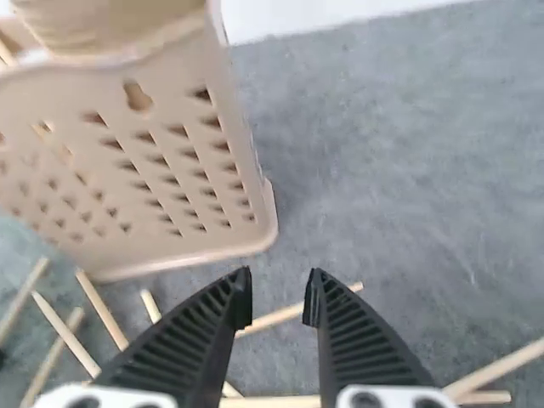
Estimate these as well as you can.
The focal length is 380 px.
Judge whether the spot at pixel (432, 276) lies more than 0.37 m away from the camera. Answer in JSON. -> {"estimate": false}
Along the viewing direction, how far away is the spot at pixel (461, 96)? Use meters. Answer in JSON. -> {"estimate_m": 0.320}
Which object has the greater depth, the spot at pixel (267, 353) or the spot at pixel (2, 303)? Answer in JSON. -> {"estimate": "spot at pixel (2, 303)"}
